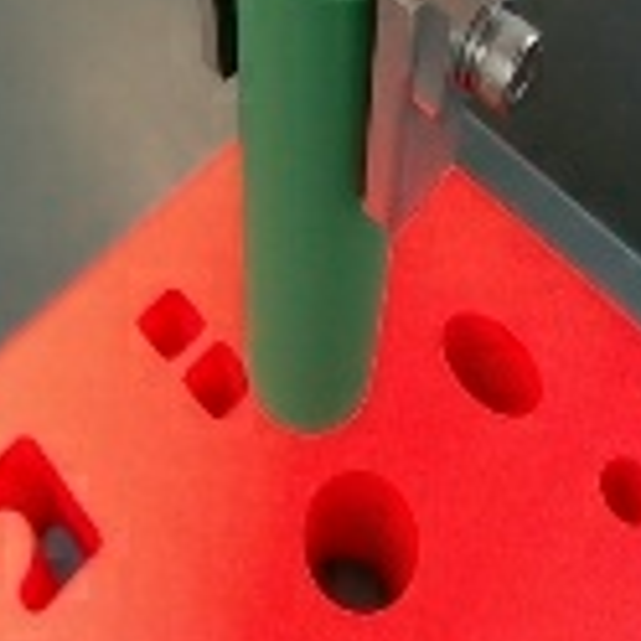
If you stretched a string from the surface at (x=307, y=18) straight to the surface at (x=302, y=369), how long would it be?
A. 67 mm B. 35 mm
A
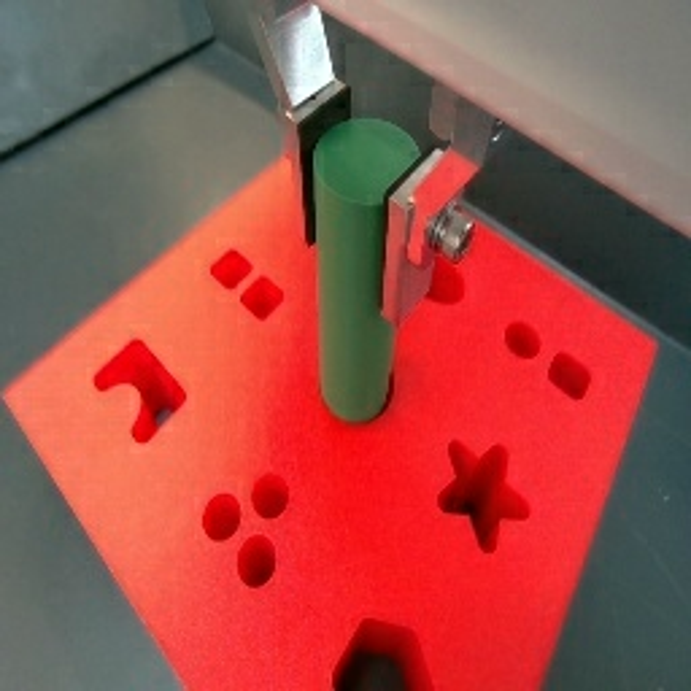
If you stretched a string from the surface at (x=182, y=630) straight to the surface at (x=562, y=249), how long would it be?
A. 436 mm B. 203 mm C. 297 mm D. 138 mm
C
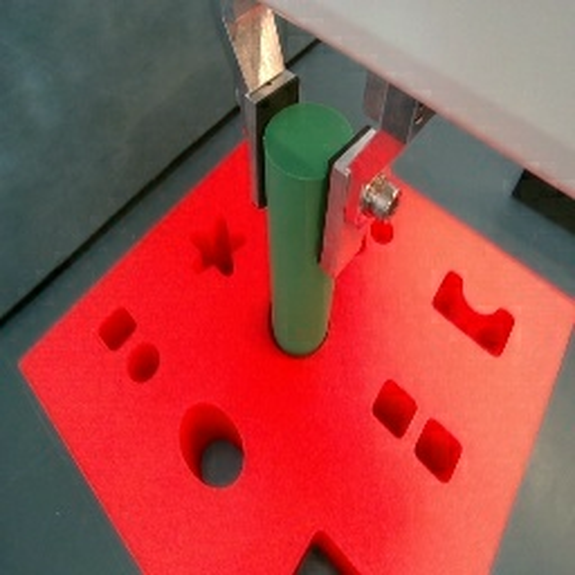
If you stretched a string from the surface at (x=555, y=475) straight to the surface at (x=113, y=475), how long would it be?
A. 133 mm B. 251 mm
B
